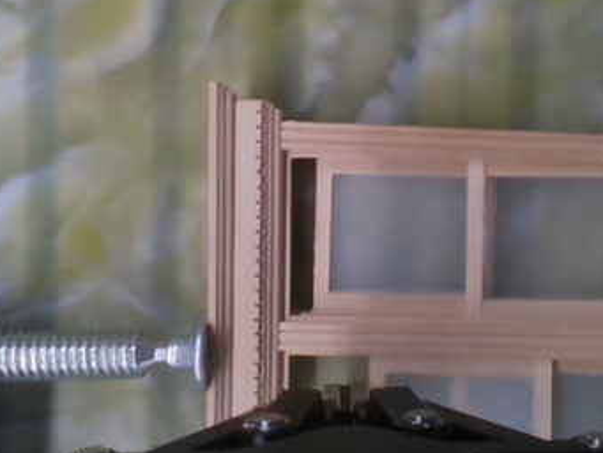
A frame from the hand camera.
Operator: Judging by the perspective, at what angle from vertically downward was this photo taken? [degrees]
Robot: 7°.
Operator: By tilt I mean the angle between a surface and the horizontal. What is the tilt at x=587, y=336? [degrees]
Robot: 9°.
